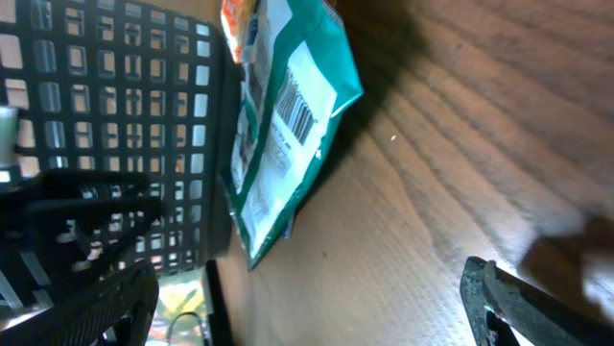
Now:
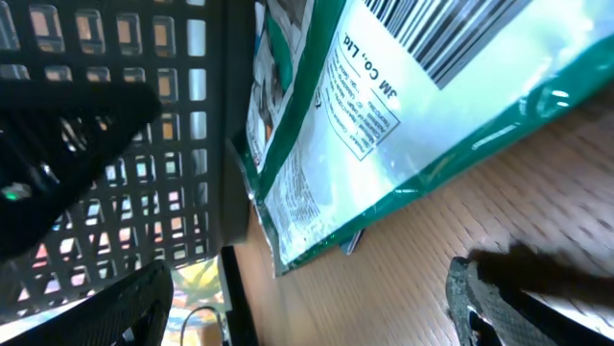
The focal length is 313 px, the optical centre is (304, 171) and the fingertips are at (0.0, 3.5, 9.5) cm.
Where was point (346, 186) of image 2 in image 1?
[278, 191]
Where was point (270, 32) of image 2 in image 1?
[246, 105]
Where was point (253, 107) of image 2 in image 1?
[236, 149]
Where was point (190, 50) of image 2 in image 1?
[196, 112]
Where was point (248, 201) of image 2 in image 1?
[230, 219]
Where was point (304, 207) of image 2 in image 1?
[261, 208]
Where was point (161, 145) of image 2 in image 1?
[172, 176]
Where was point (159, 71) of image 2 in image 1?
[174, 125]
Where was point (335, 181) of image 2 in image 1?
[273, 189]
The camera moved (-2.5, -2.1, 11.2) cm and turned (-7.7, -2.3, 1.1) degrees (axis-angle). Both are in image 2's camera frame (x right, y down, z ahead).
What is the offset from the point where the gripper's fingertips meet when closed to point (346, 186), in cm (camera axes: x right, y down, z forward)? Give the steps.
Match in image 1: (278, 191)
Lens distortion: small
Without the rotation = (278, 191) rotated by (7.7, 2.3, -1.1) degrees = (291, 149)
Shift in x = 291 − 346 = -55 px
Pixels from centre = 291 − 304 = -13 px
Depth = (focal length × move right − pixels from centre × move ahead) ÷ shift = (313 × (-2.5) − (-13) × 11.2) ÷ (-55) = (-782.5 − (-145.6)) ÷ (-55) = -636.9 ÷ (-55) = 11.6 cm
Right of the camera = (x − centre x) × depth ÷ focal length = (346 − 304) × 11.6 ÷ 313 = 1.6 cm
Down from the camera = (y − centre y) × depth ÷ focal length = (186 − 171) × 11.6 ÷ 313 = 0.6 cm
Offset = (right, down, depth) − fingertips = (1.6, 0.6, 11.6) − (0.0, 3.5, 9.5) = (1.6, -2.9, 2.1) cm
Between the fingers? no
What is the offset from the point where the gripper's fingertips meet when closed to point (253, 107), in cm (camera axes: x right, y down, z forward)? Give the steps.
Match in image 1: (236, 149)
Lens distortion: small
Without the rotation = (236, 149) rotated by (7.7, 2.3, -1.1) degrees = (247, 108)
Shift in x = 247 − 253 = -6 px, too small to triangulate
Estimated depth ≈ 23.0 cm
Right of the camera = (x − centre x) × depth ÷ focal length = (253 − 304) × 23.0 ÷ 313 = -3.7 cm
Down from the camera = (y − centre y) × depth ÷ focal length = (107 − 171) × 23.0 ÷ 313 = -4.7 cm
Offset = (right, down, depth) − fingertips = (-3.7, -4.7, 23.0) − (0.0, 3.5, 9.5) = (-3.7, -8.2, 13.5) cm
Between the fingers? no
